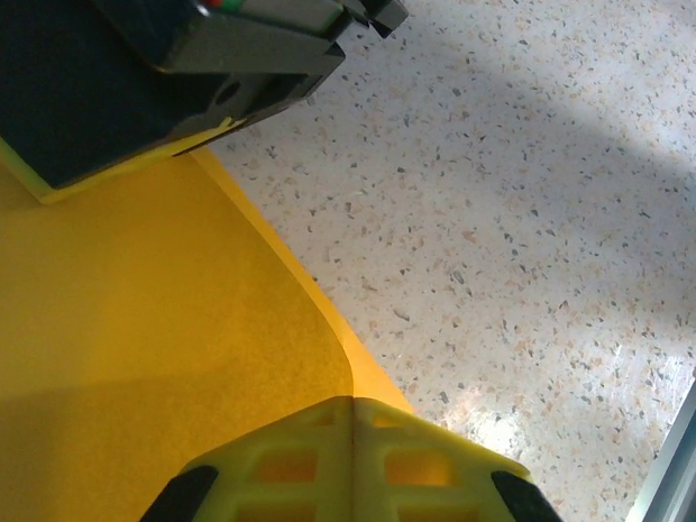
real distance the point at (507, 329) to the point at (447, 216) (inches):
1.8
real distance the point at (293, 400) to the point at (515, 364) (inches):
3.2
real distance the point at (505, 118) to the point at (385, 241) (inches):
3.2
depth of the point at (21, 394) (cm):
10.7
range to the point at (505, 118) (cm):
18.2
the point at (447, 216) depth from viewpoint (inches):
6.3
